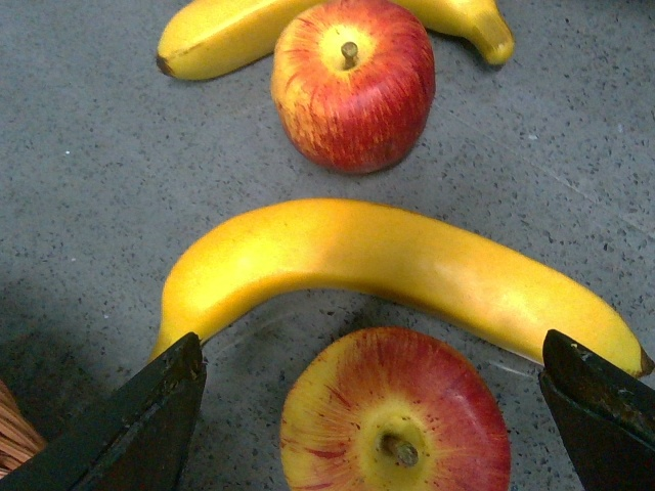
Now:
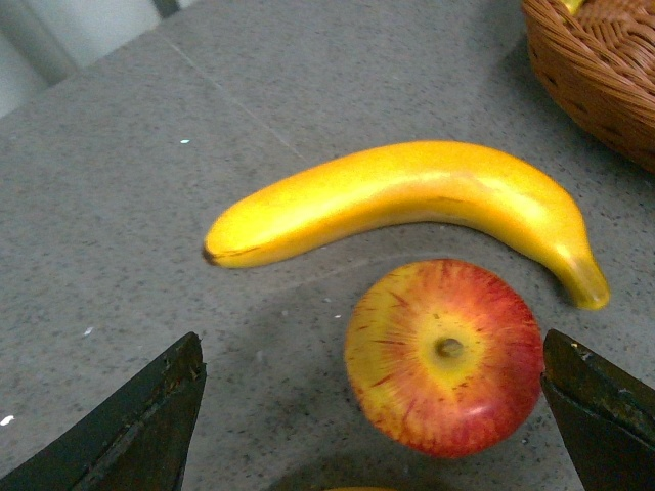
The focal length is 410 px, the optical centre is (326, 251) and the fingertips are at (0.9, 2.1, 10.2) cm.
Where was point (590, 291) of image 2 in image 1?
[495, 40]
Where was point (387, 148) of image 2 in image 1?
out of view
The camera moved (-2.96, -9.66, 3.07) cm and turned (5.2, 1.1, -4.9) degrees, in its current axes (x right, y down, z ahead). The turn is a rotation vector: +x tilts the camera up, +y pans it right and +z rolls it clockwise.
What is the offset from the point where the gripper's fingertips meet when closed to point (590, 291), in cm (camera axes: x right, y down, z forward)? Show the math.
In image 1: (495, 40)
Lens distortion: small
With the camera's turn undone = (495, 40) rotated by (-5.2, -1.1, 4.9) degrees = (494, 100)
Disparity in y = 100 - 291 = -191 px
Pixels from centre = 100 - 251 = -151 px
Depth = (focal length * move down - pixels from centre * move ahead) / disparity = (410 * (-9.66) - (-151) * 3.07) / (-191) = (-3960.6 - (-463.57)) / (-191) = -3497.03 / (-191) = 18.3 cm
Right of the camera = (x - centre x) * depth / focal length = (590 - 326) * 18.3 / 410 = 11.8 cm
Down from the camera = (y - centre y) * depth / focal length = (291 - 251) * 18.3 / 410 = 1.8 cm
Offset = (right, down, depth) - fingertips = (11.8, 1.8, 18.3) - (0.9, 2.1, 10.2) = (10.9, -0.3, 8.1) cm
Between the fingers? no
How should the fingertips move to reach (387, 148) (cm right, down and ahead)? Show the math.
In image 1: out of view, so can't triangulate
Depth ~ 20.4 cm
Right of the camera = (x - centre x) * depth / focal length = (387 - 326) * 20.4 / 410 = 3.0 cm
Down from the camera = (y - centre y) * depth / focal length = (148 - 251) * 20.4 / 410 = -5.1 cm
Offset = (right, down, depth) - fingertips = (3.0, -5.1, 20.4) - (0.9, 2.1, 10.2) = (2.1, -7.2, 10.2) cm
Between the fingers? no
